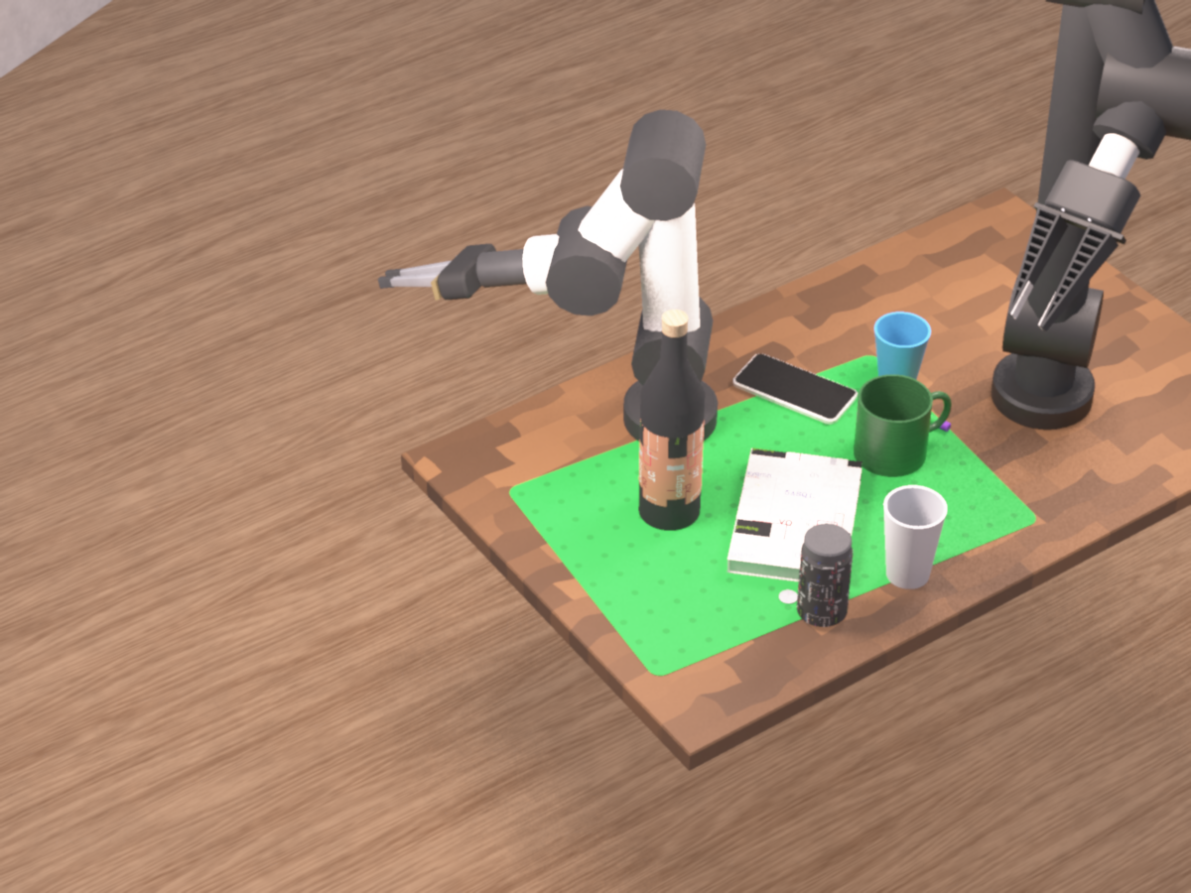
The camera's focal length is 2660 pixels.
- dist the jar at [825, 574] to the bottle at [671, 434]? Report lengths in meters.
- ~0.25 m
- Is the mug at [895, 424] more than 2 m from where the picture was taken? Write 1 for yes and 0 for no.
- 1
- how far away is the jar at [825, 574] from the camera in this shot
Report lengths in meters.
- ~3.04 m
- Compute the depth of the phone at [795, 388] in camera coordinates. Report lengths in meters.
- ~3.41 m
- Give me the range from the camera to point [353, 535]. Report lengths in meters.
- ~4.22 m
- Please report the distance between the lens and point [646, 513]. Report lengths in meters.
- ~3.22 m
- How far does the camera sit from the bottle at [671, 434]? Report lengths in meters.
- ~3.12 m
